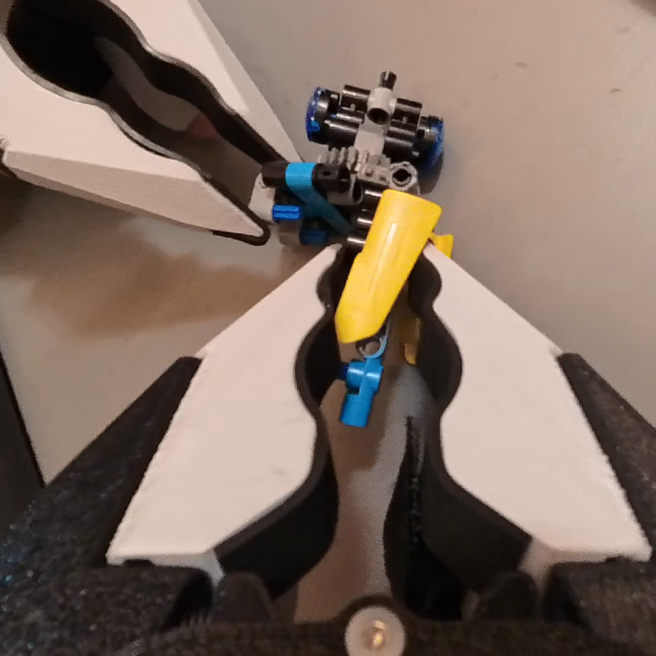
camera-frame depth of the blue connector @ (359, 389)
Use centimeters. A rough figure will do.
It's about 13 cm away.
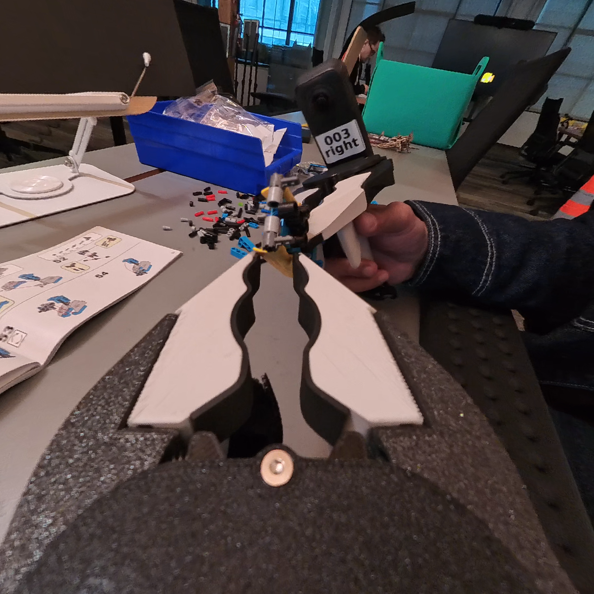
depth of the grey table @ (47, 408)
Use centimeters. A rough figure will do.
It's about 19 cm away.
